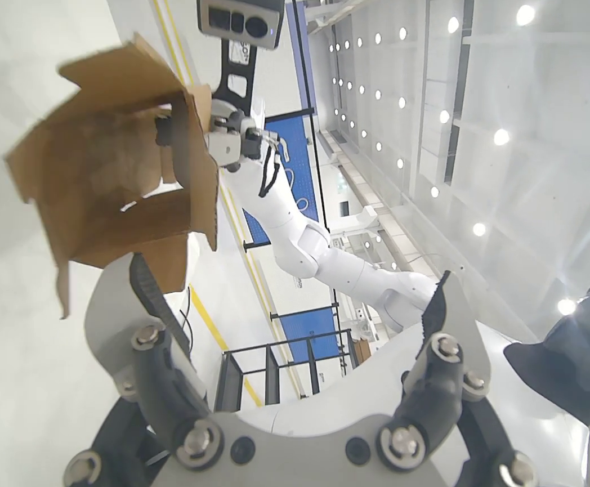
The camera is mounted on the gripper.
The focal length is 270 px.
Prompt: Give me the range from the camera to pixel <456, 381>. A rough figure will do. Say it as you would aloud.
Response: Seven centimetres.

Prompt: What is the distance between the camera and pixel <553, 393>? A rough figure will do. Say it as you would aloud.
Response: Thirty-two centimetres.

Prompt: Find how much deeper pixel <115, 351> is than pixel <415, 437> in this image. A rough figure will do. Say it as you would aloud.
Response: Two centimetres.

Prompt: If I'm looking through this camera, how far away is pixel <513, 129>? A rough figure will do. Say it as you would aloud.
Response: Three hundred forty centimetres.

